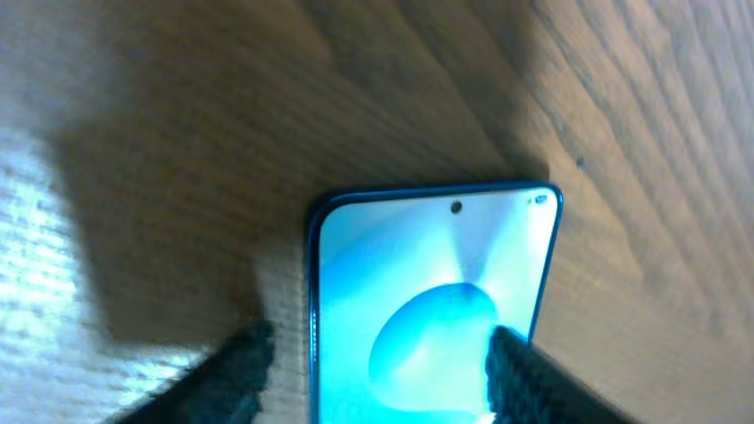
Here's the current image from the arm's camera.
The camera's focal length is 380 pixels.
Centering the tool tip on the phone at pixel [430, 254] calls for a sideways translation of 1.5 centimeters right.
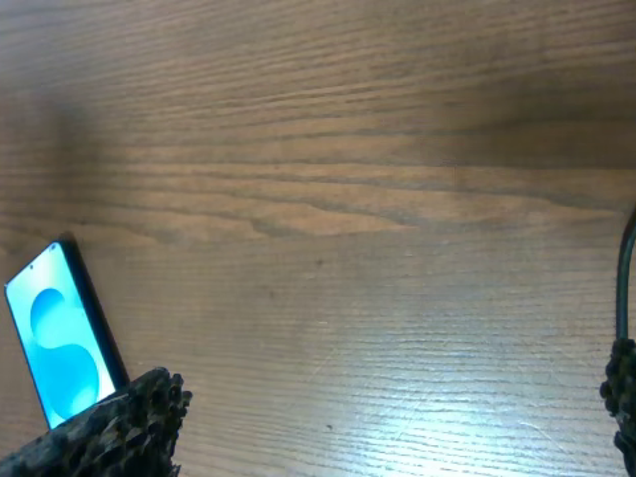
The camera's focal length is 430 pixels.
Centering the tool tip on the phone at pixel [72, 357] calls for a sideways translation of 21.9 centimeters left.
